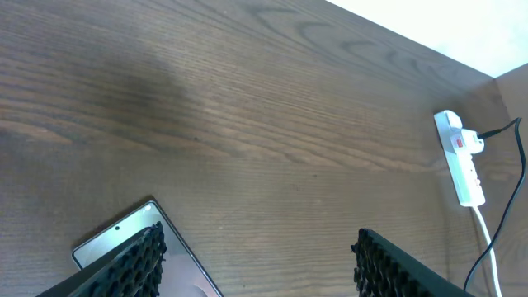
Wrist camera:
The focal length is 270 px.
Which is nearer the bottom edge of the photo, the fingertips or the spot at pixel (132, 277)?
The spot at pixel (132, 277).
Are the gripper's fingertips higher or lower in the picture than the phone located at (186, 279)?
Higher.
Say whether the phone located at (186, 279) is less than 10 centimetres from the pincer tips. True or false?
False.
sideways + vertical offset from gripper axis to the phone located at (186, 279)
Left by 7.8 centimetres / down by 15.9 centimetres.
